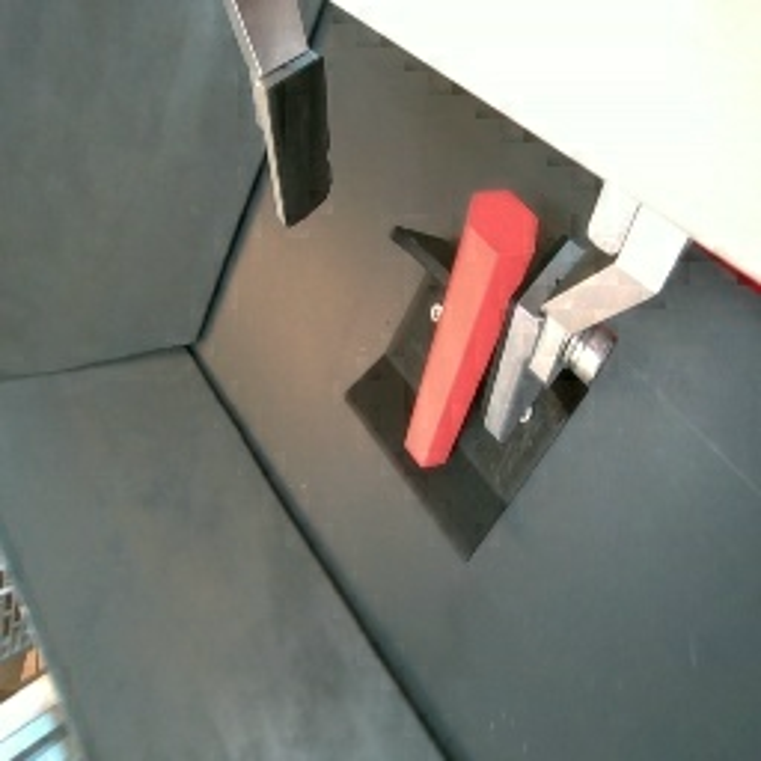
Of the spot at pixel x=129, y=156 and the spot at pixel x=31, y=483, the spot at pixel x=31, y=483 is higher.
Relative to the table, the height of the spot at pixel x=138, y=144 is 7.0 cm.
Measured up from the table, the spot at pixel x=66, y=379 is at 7.8 cm.
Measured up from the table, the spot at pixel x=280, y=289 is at 0.0 cm.
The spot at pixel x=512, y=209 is 9.9 cm above the table.
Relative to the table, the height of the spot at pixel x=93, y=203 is 8.4 cm.
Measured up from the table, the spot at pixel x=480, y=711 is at 0.0 cm.
